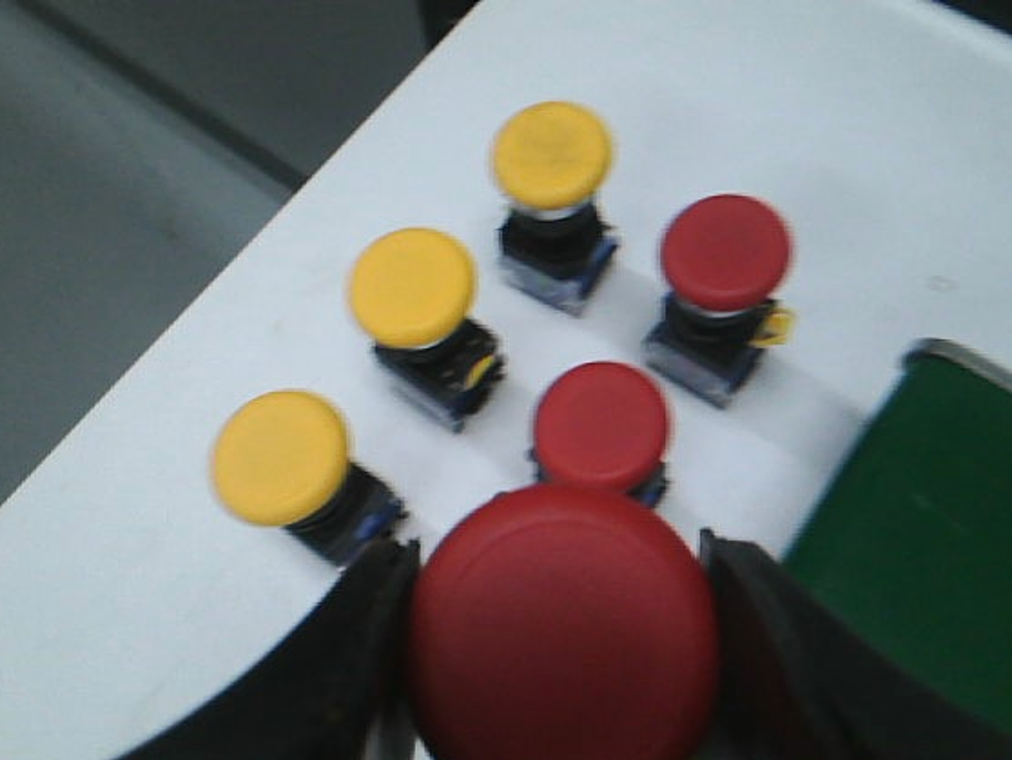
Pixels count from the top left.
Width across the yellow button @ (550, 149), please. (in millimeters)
Approximately 36 mm.
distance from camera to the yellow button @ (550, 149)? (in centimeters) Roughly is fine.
It's roughly 27 cm from the lens.
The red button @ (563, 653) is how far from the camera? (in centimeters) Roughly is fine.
Around 10 cm.
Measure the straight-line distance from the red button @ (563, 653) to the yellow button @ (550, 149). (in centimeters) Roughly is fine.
I get 20 cm.
